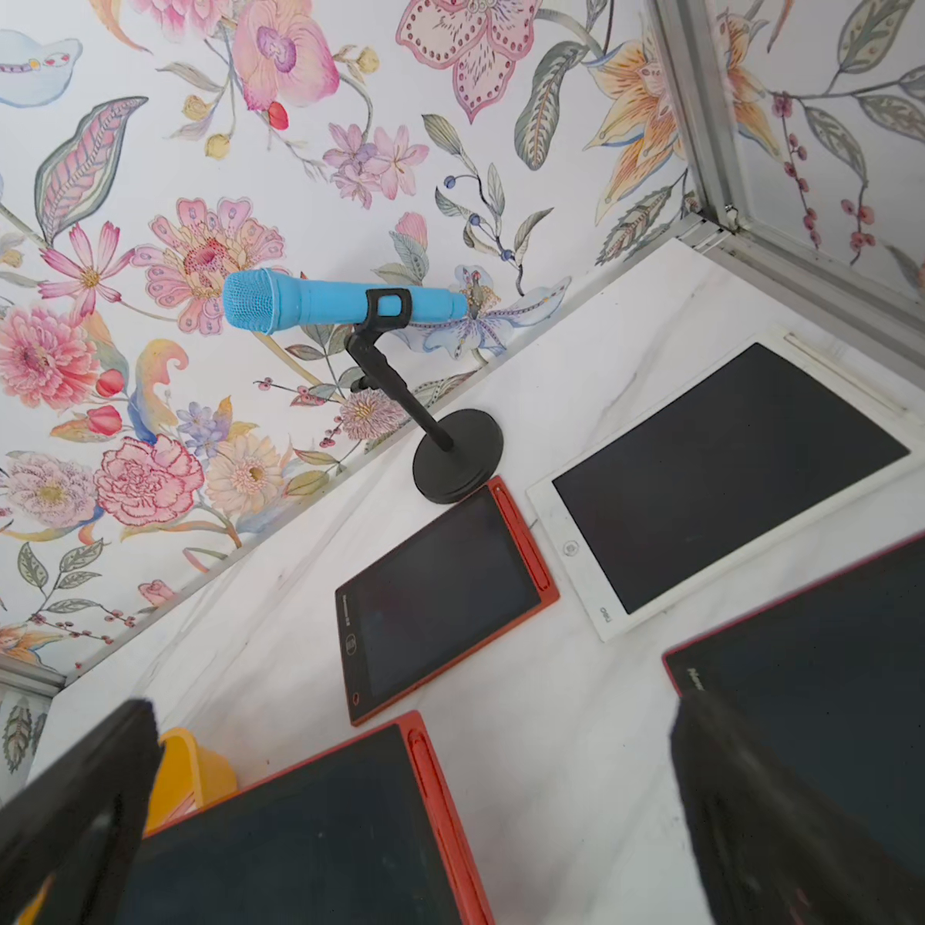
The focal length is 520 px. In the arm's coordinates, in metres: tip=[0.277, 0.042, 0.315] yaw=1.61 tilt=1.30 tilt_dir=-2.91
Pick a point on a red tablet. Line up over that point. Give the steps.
Red tablet: pixel (335, 842)
Going straight down, the gripper lands at: (748, 904)
Error right in the picture ≈ -0.192 m
Error up in the picture ≈ 0.027 m
Picture right, in the arm's axes = (cos(yaw), sin(yaw)) = (cos(1.61), sin(1.61)) = (-0.039, 0.999)
Picture up, in the arm's axes = (-sin(yaw), cos(yaw)) = (-0.999, -0.039)
Move = error right · picture right + error up · picture up = -0.192 · (-0.039, 0.999) + 0.027 · (-0.999, -0.039) = (-0.019, -0.193) m
Goal = tip + move = (0.277, 0.042) + (-0.019, -0.193) = (0.258, -0.151) m
Distance to move = √((-0.019)² + (-0.193)²) = 0.194 m
Lined up before moving (within 0.02 m)? 0.194 ≥ 0.02, so no
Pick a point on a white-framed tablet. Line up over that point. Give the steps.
White-framed tablet: pixel (772, 441)
Going straight down, the gripper lands at: (748, 904)
Error right in the picture ≈ 0.122 m
Error up in the picture ≈ 0.248 m
Picture right, in the arm's axes = (cos(yaw), sin(yaw)) = (cos(1.61), sin(1.61)) = (-0.039, 0.999)
Picture up, in the arm's axes = (-sin(yaw), cos(yaw)) = (-0.999, -0.039)
Move = error right · picture right + error up · picture up = 0.122 · (-0.039, 0.999) + 0.248 · (-0.999, -0.039) = (-0.253, 0.112) m
Goal = tip + move = (0.277, 0.042) + (-0.253, 0.112) = (0.024, 0.154) m
Distance to move = √((-0.253)² + 0.112²) = 0.277 m
Lined up before moving (within 0.02 m)? 0.277 ≥ 0.02, so no
